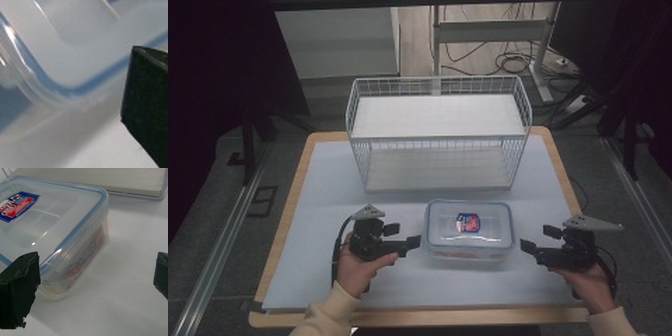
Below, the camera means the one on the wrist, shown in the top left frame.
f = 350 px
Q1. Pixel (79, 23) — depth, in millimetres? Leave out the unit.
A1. 174

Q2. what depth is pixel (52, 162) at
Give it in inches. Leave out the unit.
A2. 7.9

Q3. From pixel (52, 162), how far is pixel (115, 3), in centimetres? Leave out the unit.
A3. 9.5

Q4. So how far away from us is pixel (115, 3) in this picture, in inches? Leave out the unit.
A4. 7.8

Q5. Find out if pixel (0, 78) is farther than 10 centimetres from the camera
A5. yep

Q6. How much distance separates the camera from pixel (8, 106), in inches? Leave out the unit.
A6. 6.5

